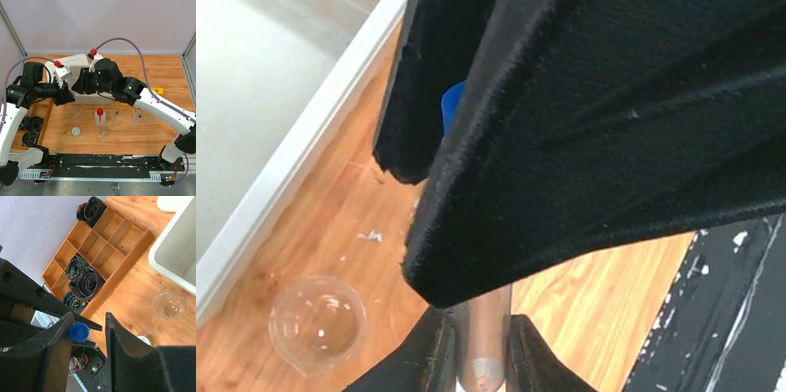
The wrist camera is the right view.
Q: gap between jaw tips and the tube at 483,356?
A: 0.018m.
